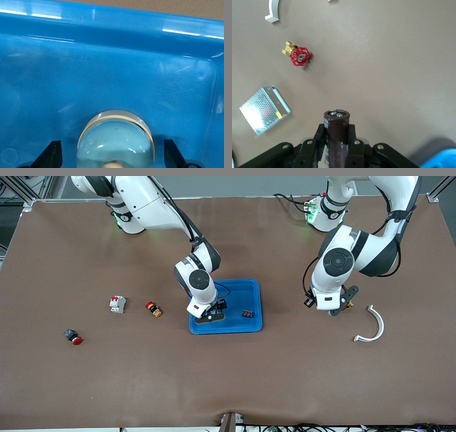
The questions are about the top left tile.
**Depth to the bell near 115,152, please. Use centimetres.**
roughly 12 cm

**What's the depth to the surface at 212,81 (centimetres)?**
roughly 14 cm

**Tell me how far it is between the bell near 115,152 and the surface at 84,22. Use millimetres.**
roughly 89 mm

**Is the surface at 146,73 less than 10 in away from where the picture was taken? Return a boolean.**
true

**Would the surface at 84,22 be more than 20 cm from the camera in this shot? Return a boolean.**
false

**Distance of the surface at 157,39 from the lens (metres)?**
roughly 0.12 m

